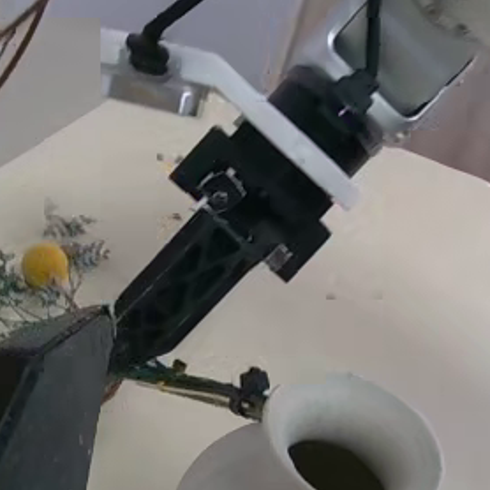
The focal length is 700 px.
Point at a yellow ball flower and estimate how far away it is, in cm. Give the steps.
Pixel: (44, 261)
Edge pixels: (22, 265), (67, 265)
Size in pixels = 67 − 22 = 45 px
Physical size ≈ 2.6 cm
Depth = focal length × physical size / size in pixels = 700 × 2.6 / 45 = 40.4 cm
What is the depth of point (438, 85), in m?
0.262
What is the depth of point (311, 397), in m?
0.197
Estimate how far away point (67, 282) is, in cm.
40.8
